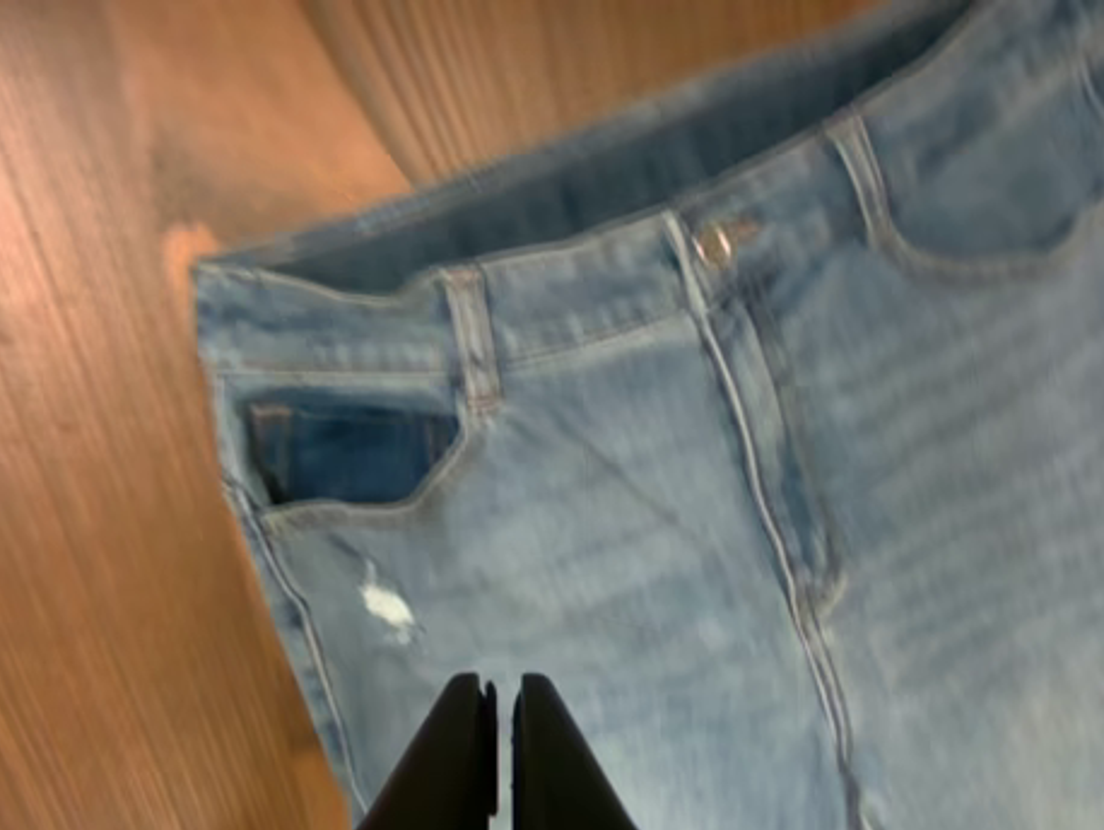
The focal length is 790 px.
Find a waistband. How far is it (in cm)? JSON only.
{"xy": [562, 242], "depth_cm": 30.0}
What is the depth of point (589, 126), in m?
0.29
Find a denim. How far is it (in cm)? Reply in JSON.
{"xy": [729, 413], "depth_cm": 32.3}
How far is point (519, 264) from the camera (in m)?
0.30
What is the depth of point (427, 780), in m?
0.07
